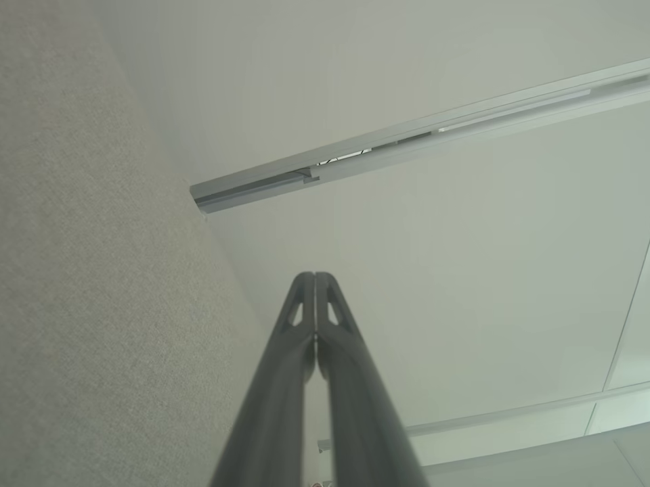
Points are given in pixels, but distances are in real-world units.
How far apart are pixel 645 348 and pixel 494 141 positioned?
2.634 feet

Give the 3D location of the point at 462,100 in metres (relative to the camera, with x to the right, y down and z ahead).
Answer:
(0.263, -0.274, 0.644)

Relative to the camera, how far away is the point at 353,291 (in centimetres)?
83.6

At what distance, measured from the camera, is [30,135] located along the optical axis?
18.8 centimetres

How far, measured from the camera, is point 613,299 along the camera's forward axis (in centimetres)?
82.3

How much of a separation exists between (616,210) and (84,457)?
0.941 metres

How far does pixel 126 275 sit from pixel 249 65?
49.9cm

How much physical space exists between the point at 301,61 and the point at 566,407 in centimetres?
128.5

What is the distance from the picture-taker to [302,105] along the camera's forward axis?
638 millimetres

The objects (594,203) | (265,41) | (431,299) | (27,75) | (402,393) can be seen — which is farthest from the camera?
(402,393)

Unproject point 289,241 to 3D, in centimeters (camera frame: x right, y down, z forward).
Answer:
(-8.2, -0.3, 77.2)

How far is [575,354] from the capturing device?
929 millimetres

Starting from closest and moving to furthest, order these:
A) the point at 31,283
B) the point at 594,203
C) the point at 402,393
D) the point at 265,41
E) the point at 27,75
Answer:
the point at 31,283, the point at 27,75, the point at 265,41, the point at 594,203, the point at 402,393

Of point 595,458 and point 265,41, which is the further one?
point 595,458

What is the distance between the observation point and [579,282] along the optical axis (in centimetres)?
80.0

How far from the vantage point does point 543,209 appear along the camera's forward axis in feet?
2.316

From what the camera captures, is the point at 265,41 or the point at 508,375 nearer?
the point at 265,41

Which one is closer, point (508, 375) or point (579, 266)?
point (579, 266)

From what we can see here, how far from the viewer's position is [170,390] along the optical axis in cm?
24.3

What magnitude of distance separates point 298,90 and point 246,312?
1.378 ft

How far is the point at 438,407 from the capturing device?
1.082 meters

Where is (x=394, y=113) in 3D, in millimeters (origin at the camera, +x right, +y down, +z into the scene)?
(135, -252, 655)

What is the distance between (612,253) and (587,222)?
125mm
